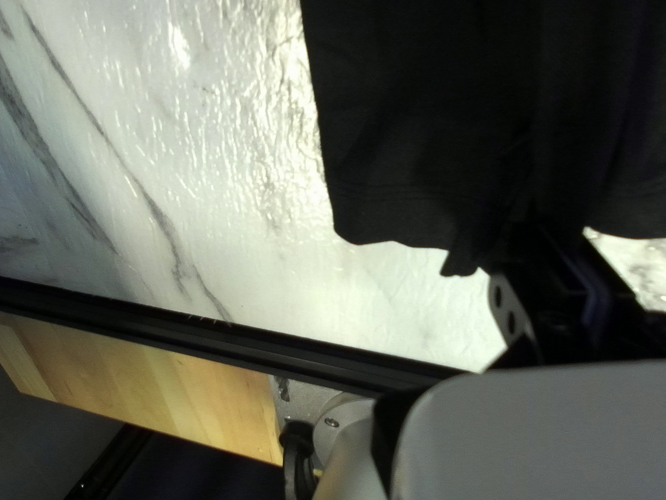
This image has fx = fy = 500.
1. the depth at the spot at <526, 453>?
0.065 metres.
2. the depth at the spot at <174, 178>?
0.246 metres.
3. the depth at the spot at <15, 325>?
0.404 metres.
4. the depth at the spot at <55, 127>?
0.252 metres.
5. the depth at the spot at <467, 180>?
0.180 metres.
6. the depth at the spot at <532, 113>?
0.162 metres.
